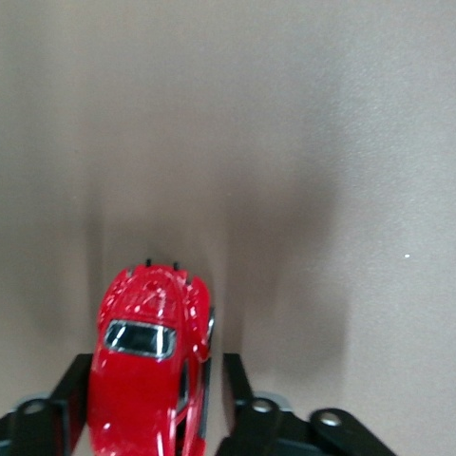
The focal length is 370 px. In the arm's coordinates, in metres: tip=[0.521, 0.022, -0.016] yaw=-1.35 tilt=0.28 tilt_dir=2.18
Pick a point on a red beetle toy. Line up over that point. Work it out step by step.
Red beetle toy: pixel (149, 352)
Going straight down, the gripper lands at: (157, 371)
Offset right in the image ≈ 0.009 m, ignoring height (the point only appears left of the landing spot because of the viewpoint)
Offset up in the image ≈ 0.028 m
Image right, in the arm's axes = (cos(yaw), sin(yaw)) = (cos(-1.35), sin(-1.35)) = (0.219, -0.976)
Image up, in the arm's axes = (-sin(yaw), cos(yaw)) = (0.976, 0.219)
Move = offset right × image right + offset up × image up = 0.009 × (0.219, -0.976) + 0.028 × (0.976, 0.219) = (0.029, -0.003) m
Goal = tip + move = (0.521, 0.022) + (0.029, -0.003) = (0.550, 0.019) m
Distance to move = √(0.029² + (-0.003)²) = 0.029 m
Lined up before the move (within 0.02 m)? 0.029 ≥ 0.02, so no
